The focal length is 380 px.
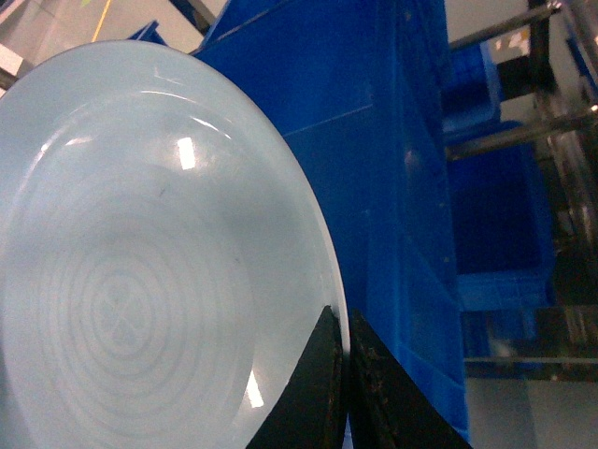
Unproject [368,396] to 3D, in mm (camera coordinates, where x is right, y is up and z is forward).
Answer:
(12, -31, 71)

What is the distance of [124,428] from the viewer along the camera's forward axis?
0.433 feet

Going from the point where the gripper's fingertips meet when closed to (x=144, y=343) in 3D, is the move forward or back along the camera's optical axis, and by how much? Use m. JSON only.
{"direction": "forward", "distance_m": 0.031}

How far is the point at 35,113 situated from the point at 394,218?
159mm

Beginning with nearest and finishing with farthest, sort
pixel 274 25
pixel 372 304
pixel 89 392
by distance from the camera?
pixel 89 392 → pixel 372 304 → pixel 274 25

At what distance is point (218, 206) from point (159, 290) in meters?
0.037

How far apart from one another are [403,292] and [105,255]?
0.129m

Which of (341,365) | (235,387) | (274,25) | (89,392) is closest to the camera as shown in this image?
(341,365)

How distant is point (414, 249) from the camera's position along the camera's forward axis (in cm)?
20.4

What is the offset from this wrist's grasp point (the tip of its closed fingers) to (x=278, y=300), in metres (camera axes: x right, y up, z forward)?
(-0.017, 0.003, 0.010)

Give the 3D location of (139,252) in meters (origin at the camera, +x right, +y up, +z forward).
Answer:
(-0.059, -0.007, 0.134)

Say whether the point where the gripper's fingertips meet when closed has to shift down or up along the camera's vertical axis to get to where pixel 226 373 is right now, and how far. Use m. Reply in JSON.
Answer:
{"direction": "down", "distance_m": 0.022}

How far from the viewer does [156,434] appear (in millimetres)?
126

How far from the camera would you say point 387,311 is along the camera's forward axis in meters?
0.168

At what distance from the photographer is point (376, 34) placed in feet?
0.894

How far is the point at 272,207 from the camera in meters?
0.110

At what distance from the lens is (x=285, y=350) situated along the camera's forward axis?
0.358 ft

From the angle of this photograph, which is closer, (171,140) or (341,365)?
(341,365)

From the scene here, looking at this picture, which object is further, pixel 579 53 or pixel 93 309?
pixel 579 53

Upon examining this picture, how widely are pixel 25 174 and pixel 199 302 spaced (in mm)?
88

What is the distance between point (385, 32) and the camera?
274 mm

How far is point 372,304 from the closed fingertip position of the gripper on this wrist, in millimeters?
78

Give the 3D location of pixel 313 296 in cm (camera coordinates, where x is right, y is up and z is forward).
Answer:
(0.2, -1.7, 10.2)

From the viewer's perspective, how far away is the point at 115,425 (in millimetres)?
134

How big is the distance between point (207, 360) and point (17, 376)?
8.5 centimetres

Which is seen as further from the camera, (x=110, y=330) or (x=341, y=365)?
(x=110, y=330)

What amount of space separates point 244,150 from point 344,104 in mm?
409
